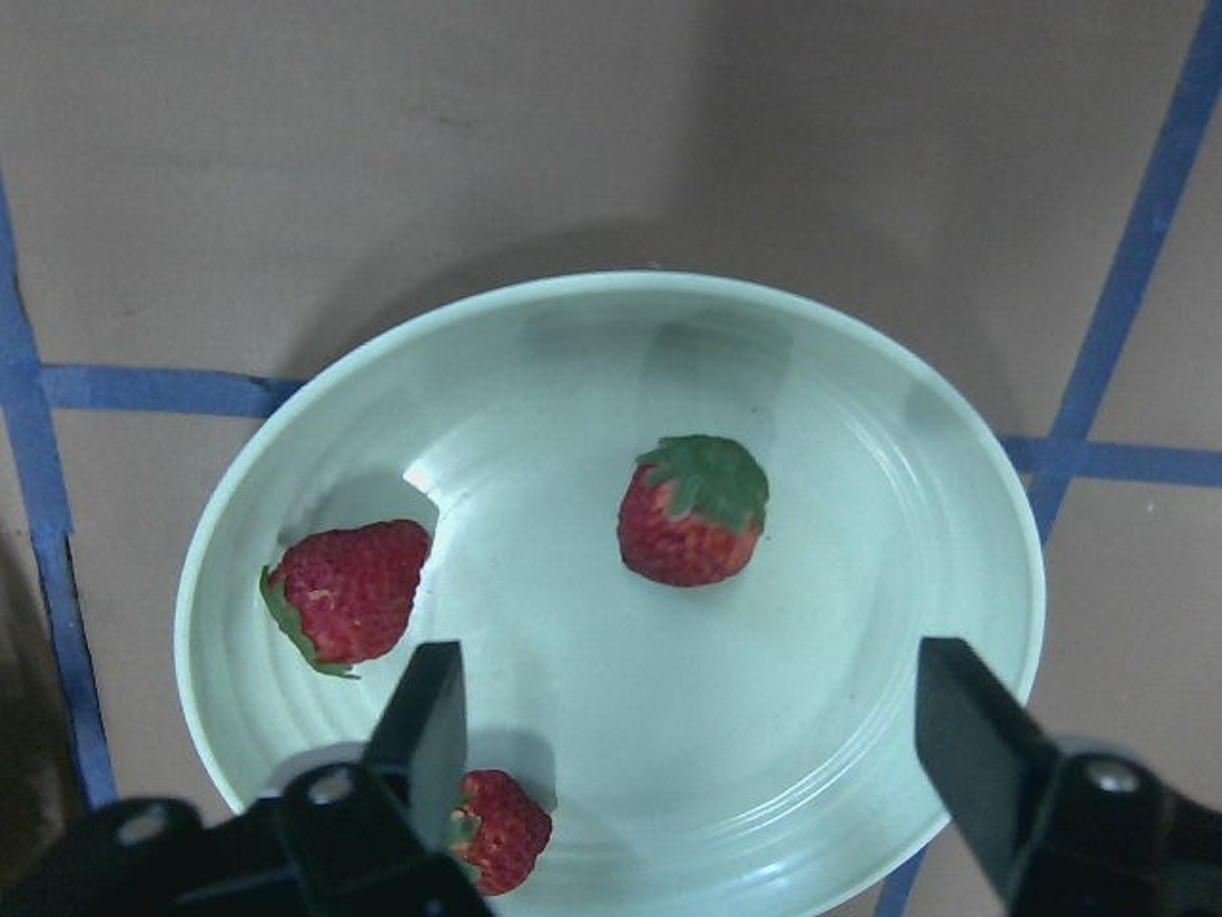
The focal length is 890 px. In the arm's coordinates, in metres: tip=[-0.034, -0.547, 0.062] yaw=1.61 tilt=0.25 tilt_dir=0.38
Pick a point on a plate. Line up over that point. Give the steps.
Plate: at (715, 734)
Where the gripper would land: (664, 545)
Offset right in the image: about 0.015 m
Offset up in the image: about -0.068 m
Image right, in the arm's axes = (cos(yaw), sin(yaw)) = (cos(1.61), sin(1.61)) = (-0.039, 0.999)
Image up, in the arm's axes = (-sin(yaw), cos(yaw)) = (-0.999, -0.039)
Move = offset right * image right + offset up * image up = 0.015 * (-0.039, 0.999) + (-0.068) * (-0.999, -0.039) = (0.067, 0.018) m
Goal = tip + move = (-0.034, -0.547) + (0.067, 0.018) = (0.033, -0.529) m
Distance to move = sqrt(0.067^2 + 0.018^2) = 0.069 m
Lined up before moving (within 0.02 m)? 0.069 >= 0.02, so no
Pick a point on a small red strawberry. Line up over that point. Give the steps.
Small red strawberry: at (499, 826)
Where the gripper would land: (664, 545)
Offset right in the image: about -0.042 m
Offset up in the image: about -0.077 m
Image right, in the arm's axes = (cos(yaw), sin(yaw)) = (cos(1.61), sin(1.61)) = (-0.039, 0.999)
Image up, in the arm's axes = (-sin(yaw), cos(yaw)) = (-0.999, -0.039)
Move = offset right * image right + offset up * image up = -0.042 * (-0.039, 0.999) + (-0.077) * (-0.999, -0.039) = (0.079, -0.039) m
Goal = tip + move = (-0.034, -0.547) + (0.079, -0.039) = (0.045, -0.586) m
Distance to move = sqrt(0.079^2 + (-0.039)^2) = 0.088 m
Lined up before moving (within 0.02 m)? 0.088 >= 0.02, so no
